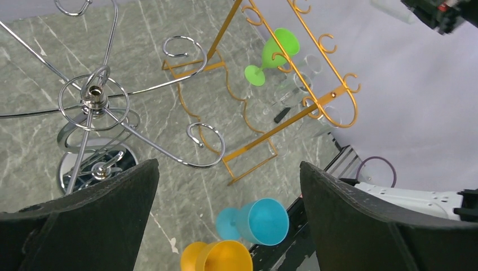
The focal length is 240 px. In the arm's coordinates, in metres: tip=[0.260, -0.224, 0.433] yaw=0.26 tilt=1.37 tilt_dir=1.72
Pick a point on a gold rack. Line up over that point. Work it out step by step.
Gold rack: at (317, 101)
Where the gripper would land: (141, 226)
Offset right in the image ≈ 0.174 m
Offset up in the image ≈ 0.149 m
Image right, in the arm's axes = (cos(yaw), sin(yaw)) = (cos(0.26), sin(0.26)) = (0.966, 0.257)
Image up, in the arm's axes = (-sin(yaw), cos(yaw)) = (-0.257, 0.966)
Move = offset right × image right + offset up × image up = 0.174 × (0.966, 0.257) + 0.149 × (-0.257, 0.966) = (0.130, 0.189) m
Target = tip + move = (0.260, -0.224) + (0.130, 0.189) = (0.390, -0.035) m
Distance to move = √(0.130² + 0.189²) = 0.229 m
Already lined up (within 0.02 m)? 0.229 ≥ 0.02, so no
